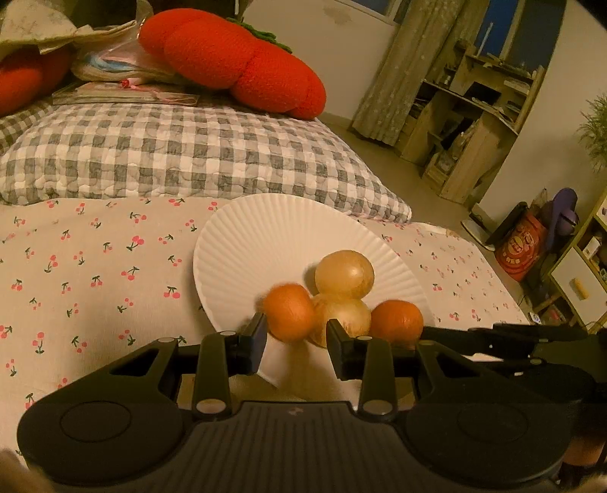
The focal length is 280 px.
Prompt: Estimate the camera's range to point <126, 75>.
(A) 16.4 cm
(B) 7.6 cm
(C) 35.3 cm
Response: (C)

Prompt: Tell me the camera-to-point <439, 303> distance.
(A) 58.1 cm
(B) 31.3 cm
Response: (B)

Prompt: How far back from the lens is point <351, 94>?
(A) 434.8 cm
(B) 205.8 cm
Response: (B)

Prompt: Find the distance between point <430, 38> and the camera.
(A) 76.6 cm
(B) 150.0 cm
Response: (B)

